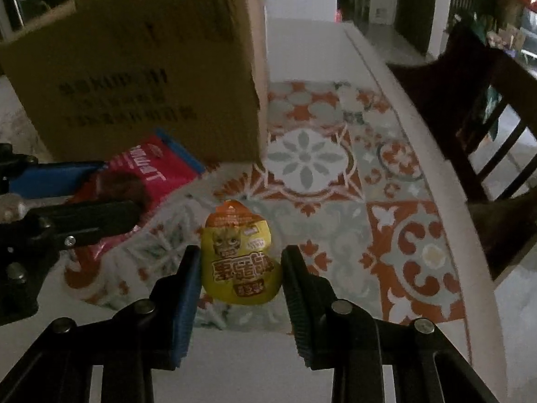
Would the open brown cardboard box at pixel x=146, y=76 be on the left or right hand side of a person facing the camera head-on? -> right
If a reach ended at the red packet at pixel x=159, y=168 instead of the yellow egg-shaped snack packet at pixel x=241, y=265, which way must the arm go to fix it, right or left? -> right
Which way would a fan aimed from the yellow egg-shaped snack packet at pixel x=241, y=265 at the red packet at pixel x=159, y=168 push the air, left or right as seen by the camera? -> left
Is the open brown cardboard box at pixel x=146, y=76 farther from the left or right edge of the photo? -> right
